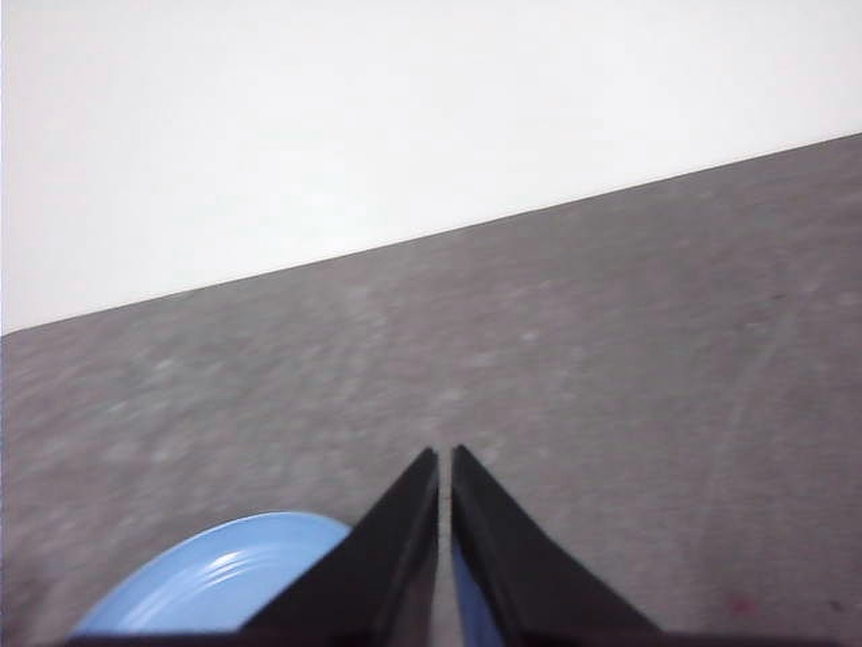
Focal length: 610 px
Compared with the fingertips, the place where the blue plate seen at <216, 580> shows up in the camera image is lower.
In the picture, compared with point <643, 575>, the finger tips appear higher.
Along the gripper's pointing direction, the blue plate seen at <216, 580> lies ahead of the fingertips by 19 centimetres.
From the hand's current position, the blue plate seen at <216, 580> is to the left.
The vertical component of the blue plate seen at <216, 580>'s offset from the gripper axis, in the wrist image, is 21 centimetres down.
